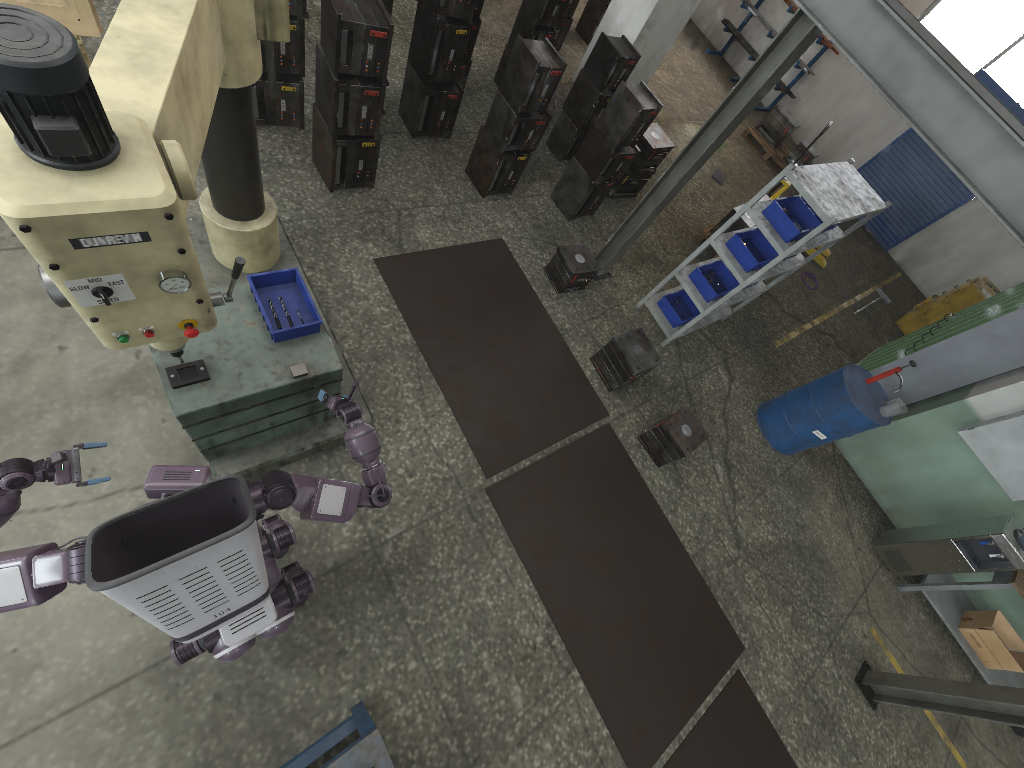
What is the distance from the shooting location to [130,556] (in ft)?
3.784

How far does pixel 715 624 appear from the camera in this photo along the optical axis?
3.130m

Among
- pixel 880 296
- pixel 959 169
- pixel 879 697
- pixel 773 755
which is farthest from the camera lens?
pixel 880 296

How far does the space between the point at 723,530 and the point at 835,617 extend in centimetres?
124.1

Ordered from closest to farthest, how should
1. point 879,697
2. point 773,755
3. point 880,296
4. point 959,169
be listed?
point 959,169 → point 773,755 → point 879,697 → point 880,296

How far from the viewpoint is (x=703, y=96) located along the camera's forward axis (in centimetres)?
749.2

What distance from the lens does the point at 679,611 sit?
3061mm

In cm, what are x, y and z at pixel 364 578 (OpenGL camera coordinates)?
(-82.4, -108.6, -239.6)

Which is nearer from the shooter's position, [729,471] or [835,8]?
[835,8]

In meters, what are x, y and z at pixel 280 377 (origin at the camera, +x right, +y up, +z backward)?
(-1.014, 0.028, -1.879)

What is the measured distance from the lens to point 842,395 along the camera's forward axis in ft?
11.839

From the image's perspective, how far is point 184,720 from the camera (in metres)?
1.896

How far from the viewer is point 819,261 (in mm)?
6338

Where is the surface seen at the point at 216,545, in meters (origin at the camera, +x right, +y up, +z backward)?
(-0.741, -0.405, -1.075)

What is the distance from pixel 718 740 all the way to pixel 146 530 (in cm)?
341.7

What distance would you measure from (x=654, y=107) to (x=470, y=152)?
1.783m

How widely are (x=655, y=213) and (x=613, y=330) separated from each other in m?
1.059

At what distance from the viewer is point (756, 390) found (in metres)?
4.519

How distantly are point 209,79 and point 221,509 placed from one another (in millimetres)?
1460

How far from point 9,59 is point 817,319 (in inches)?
274.77

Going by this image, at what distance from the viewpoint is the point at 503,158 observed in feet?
12.391

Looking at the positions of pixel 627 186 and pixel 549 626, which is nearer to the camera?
pixel 549 626
